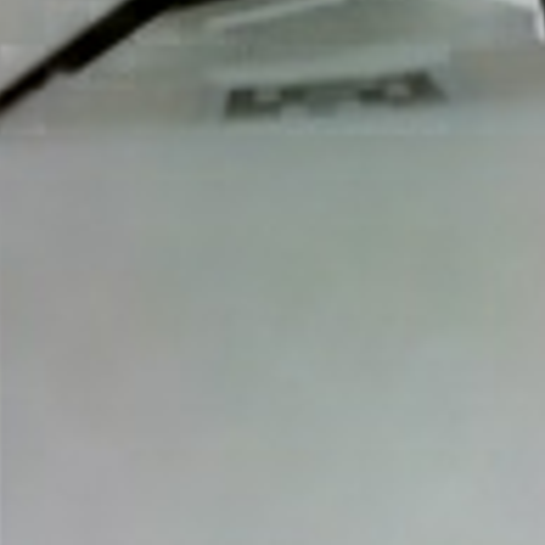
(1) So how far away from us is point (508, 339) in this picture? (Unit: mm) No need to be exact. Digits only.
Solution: 62
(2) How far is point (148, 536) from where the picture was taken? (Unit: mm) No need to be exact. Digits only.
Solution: 65
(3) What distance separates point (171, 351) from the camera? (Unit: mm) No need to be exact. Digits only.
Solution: 63
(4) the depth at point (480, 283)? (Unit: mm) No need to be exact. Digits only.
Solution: 61
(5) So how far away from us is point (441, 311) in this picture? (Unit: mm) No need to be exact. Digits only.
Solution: 62
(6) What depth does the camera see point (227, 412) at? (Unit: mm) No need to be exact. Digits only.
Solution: 63
